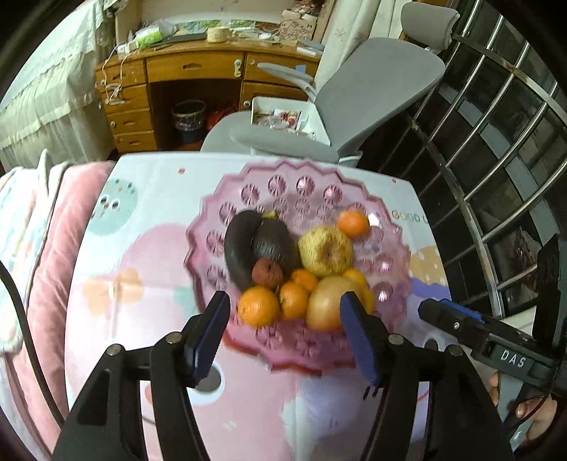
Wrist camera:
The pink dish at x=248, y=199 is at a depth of 28.9cm.
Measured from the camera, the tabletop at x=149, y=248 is 27.0cm away.
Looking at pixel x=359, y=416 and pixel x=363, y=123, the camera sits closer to pixel x=359, y=416.
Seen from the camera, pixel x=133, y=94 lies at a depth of 74.0cm.
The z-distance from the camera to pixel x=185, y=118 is 110.2cm.
